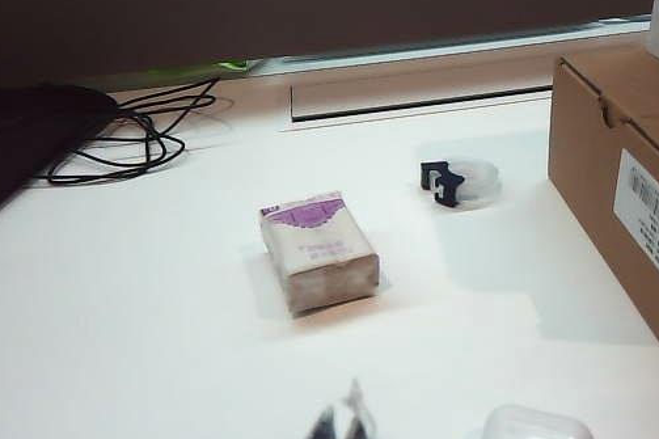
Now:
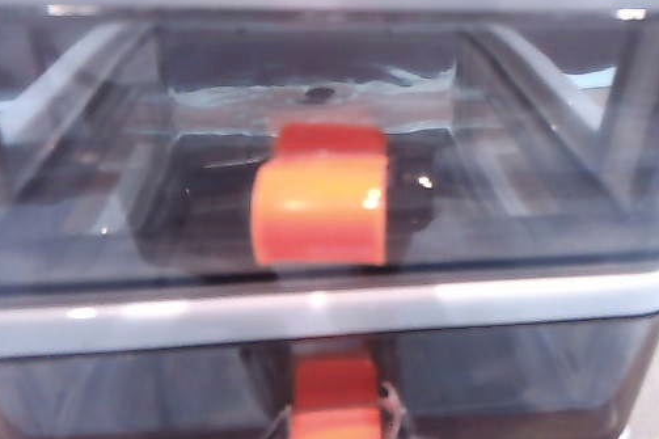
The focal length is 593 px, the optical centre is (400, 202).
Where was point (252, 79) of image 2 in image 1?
out of view
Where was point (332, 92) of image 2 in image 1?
out of view
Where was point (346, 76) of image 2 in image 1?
out of view
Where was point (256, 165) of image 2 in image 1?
out of view
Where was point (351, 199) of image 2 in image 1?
out of view
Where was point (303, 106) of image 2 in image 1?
out of view
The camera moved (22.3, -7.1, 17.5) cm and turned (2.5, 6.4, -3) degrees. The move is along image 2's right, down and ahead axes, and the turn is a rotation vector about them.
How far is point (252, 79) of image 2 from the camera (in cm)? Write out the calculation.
Match in image 1: out of view, so can't triangulate
Depth ≈ 8.3 cm
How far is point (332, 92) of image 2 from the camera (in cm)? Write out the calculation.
Match in image 1: out of view, so can't triangulate
Depth ≈ 8.6 cm
